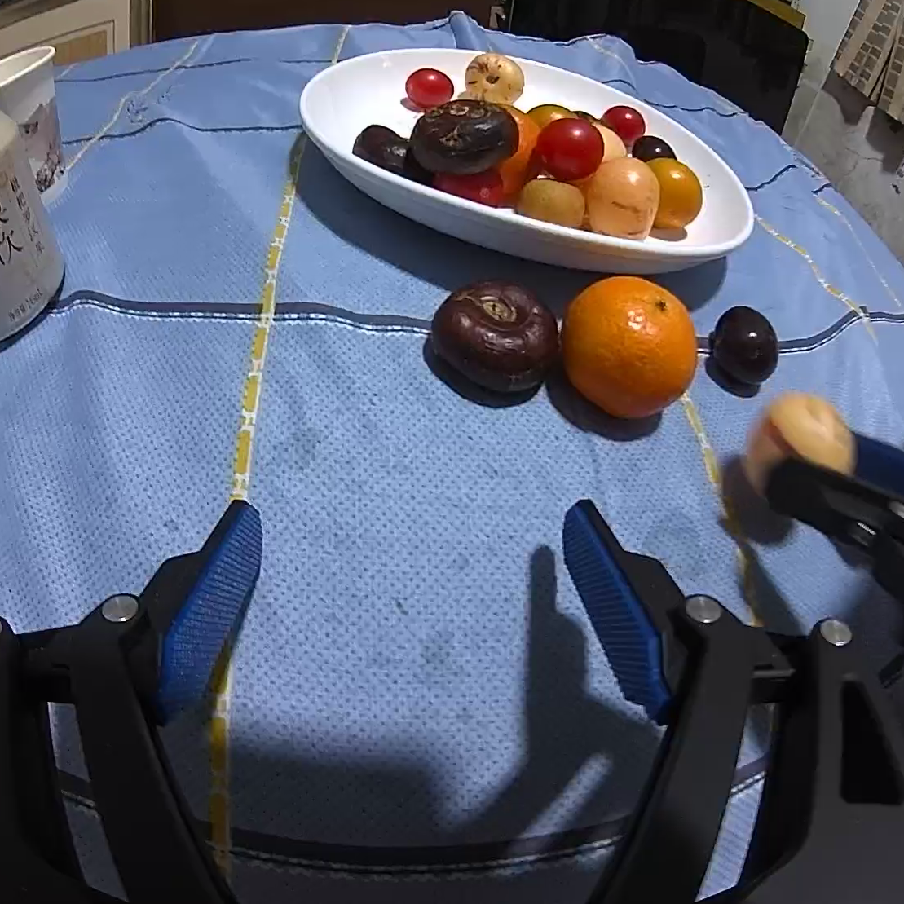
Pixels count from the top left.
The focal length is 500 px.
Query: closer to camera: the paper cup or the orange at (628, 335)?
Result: The orange
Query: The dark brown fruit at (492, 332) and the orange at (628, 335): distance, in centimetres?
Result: 4.2 cm
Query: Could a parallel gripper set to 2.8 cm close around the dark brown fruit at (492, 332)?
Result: No
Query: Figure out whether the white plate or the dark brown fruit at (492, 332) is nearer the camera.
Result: The dark brown fruit
